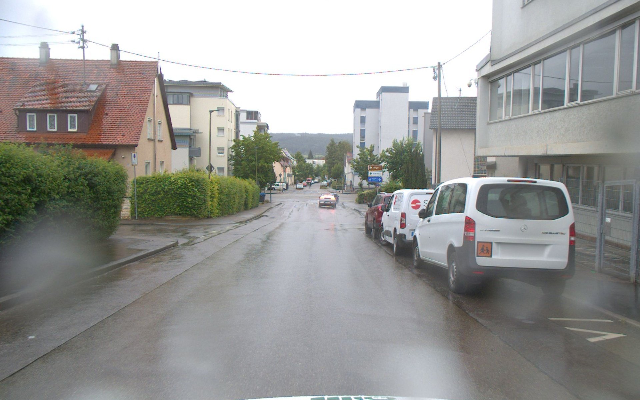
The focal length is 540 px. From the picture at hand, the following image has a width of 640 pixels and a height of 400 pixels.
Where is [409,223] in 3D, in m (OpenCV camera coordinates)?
(2.26, 0.68, 14.38)

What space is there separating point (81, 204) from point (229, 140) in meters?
66.4

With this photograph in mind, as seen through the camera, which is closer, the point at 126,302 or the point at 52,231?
the point at 126,302

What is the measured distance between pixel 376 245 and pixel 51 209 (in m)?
7.90

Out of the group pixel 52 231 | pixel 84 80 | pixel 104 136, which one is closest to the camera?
pixel 52 231

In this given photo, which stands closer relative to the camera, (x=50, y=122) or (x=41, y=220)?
(x=41, y=220)

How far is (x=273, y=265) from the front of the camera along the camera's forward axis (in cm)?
1210

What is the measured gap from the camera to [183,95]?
74.7 m

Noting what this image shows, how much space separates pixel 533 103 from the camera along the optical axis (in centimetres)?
2181

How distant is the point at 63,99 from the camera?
32.0 m

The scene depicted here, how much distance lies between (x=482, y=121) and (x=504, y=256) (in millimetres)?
18239

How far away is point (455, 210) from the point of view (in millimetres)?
8680

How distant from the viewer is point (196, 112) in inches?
3013

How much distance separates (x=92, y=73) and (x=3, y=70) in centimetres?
549

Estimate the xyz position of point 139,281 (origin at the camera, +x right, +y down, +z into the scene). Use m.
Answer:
(-3.41, 1.48, 9.91)

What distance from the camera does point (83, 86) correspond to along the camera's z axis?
33.2m

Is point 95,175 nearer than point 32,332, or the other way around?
point 32,332

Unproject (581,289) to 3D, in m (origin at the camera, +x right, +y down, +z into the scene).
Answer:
(3.97, 1.38, 8.35)

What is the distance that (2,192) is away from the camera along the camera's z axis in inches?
393

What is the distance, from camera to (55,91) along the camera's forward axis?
3261 centimetres

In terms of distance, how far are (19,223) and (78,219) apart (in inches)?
101

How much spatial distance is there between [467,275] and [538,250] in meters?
1.15

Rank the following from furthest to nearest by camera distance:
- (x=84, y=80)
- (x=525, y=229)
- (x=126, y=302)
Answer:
(x=84, y=80), (x=525, y=229), (x=126, y=302)
